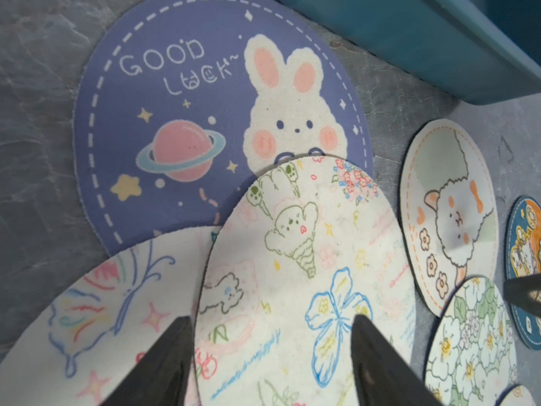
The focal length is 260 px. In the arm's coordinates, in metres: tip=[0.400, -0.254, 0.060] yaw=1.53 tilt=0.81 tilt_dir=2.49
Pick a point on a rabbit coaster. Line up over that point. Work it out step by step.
Rabbit coaster: pixel (217, 91)
Going straight down, the gripper lands at: (224, 306)
Gap right in the image: about -0.008 m
Gap up in the image: about 0.103 m
Image right, in the arm's axes = (cos(yaw), sin(yaw)) = (cos(1.53), sin(1.53)) = (0.041, 0.999)
Image up, in the arm's axes = (-sin(yaw), cos(yaw)) = (-0.999, 0.041)
Move = gap right * image right + gap up * image up = -0.008 * (0.041, 0.999) + 0.103 * (-0.999, 0.041) = (-0.103, -0.004) m
New position = tip + move = (0.400, -0.254) + (-0.103, -0.004) = (0.297, -0.258) m
Distance to move = sqrt((-0.103)^2 + (-0.004)^2) = 0.103 m
Lined up before the move (within 0.02 m)? 0.103 >= 0.02, so no
